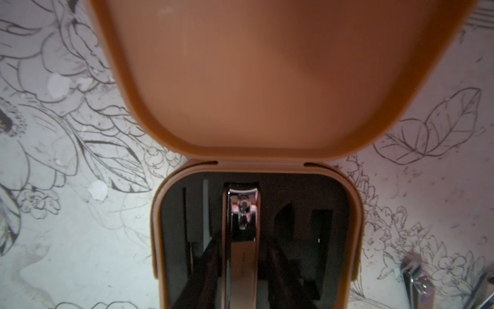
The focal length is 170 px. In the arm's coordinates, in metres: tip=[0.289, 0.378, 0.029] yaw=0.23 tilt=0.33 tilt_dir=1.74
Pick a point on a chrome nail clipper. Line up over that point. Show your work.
Chrome nail clipper: pixel (242, 214)
Where the gripper would land: (244, 249)
Gap right in the picture ~ -0.002 m
Gap up in the picture ~ 0.024 m
Picture right, in the arm's axes = (cos(yaw), sin(yaw)) = (cos(0.23), sin(0.23)) = (0.974, 0.228)
Picture up, in the arm's axes = (-sin(yaw), cos(yaw)) = (-0.228, 0.974)
Move = gap right * picture right + gap up * picture up = -0.002 * (0.974, 0.228) + 0.024 * (-0.228, 0.974) = (-0.007, 0.023) m
New position = tip + move = (0.289, 0.378) + (-0.007, 0.023) = (0.282, 0.401) m
Distance to move = sqrt((-0.007)**2 + 0.023**2) = 0.024 m
Already lined up (within 0.02 m)? 0.024 >= 0.02, so no
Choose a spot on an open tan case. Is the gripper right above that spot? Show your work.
Open tan case: pixel (157, 227)
Where the gripper would land: (244, 249)
Gap right in the picture ~ -0.043 m
Gap up in the picture ~ 0.016 m
Picture right, in the arm's axes = (cos(yaw), sin(yaw)) = (cos(0.23), sin(0.23)) = (0.974, 0.228)
Picture up, in the arm's axes = (-sin(yaw), cos(yaw)) = (-0.228, 0.974)
Move = gap right * picture right + gap up * picture up = -0.043 * (0.974, 0.228) + 0.016 * (-0.228, 0.974) = (-0.046, 0.006) m
New position = tip + move = (0.289, 0.378) + (-0.046, 0.006) = (0.243, 0.384) m
Distance to move = sqrt((-0.046)**2 + 0.006**2) = 0.046 m
Lined up (within 0.02 m)? 0.046 >= 0.02, so no
